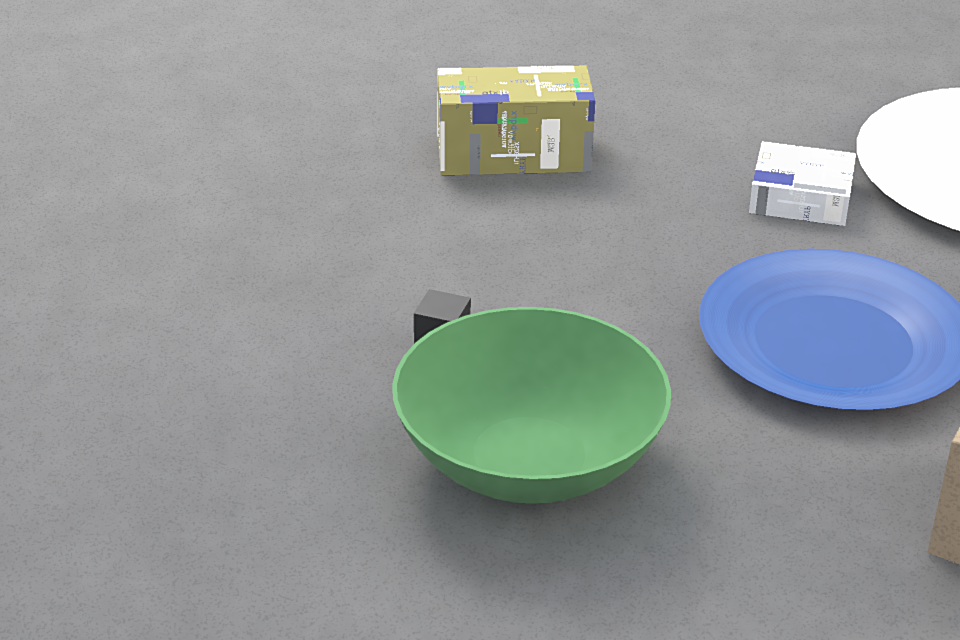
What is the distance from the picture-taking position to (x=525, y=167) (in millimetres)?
1468

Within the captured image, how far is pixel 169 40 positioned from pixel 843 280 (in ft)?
2.360

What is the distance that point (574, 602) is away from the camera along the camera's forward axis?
105.6cm

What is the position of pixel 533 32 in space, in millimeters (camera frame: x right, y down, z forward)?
(53, -284, 1692)

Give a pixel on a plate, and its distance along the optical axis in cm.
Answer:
(834, 328), 128.5 cm

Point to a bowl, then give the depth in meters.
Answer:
[531,402], 1.205 meters

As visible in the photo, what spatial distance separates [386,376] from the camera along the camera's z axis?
1239 millimetres

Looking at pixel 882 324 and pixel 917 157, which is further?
pixel 917 157

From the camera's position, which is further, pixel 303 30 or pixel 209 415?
pixel 303 30

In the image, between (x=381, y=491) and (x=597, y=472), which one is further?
(x=381, y=491)

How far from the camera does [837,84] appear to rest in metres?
1.609

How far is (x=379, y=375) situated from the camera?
1.240m

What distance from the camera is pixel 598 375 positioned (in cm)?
119.6

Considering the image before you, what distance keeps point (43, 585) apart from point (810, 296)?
24.07 inches

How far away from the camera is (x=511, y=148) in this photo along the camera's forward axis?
4.777ft

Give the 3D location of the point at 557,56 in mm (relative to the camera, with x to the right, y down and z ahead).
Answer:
(75, -254, 1651)

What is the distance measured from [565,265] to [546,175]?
13.9 centimetres

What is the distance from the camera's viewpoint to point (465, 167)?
146.4cm

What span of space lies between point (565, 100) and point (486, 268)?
6.95 inches
